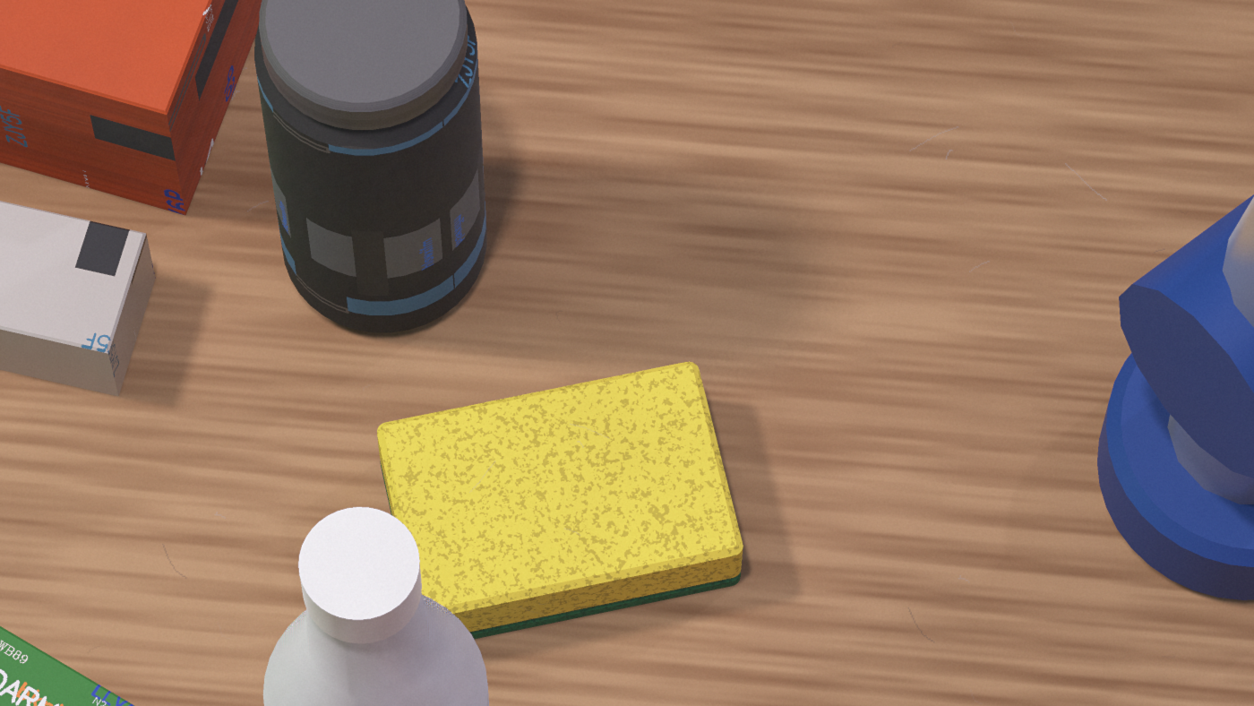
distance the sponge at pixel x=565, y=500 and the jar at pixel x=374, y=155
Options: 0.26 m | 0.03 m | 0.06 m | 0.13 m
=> 0.13 m
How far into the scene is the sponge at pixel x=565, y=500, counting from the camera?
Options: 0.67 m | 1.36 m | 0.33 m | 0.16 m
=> 1.36 m
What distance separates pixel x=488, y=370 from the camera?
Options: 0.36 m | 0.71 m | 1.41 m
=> 1.41 m
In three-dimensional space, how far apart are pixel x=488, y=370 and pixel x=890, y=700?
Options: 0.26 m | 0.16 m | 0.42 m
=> 0.16 m
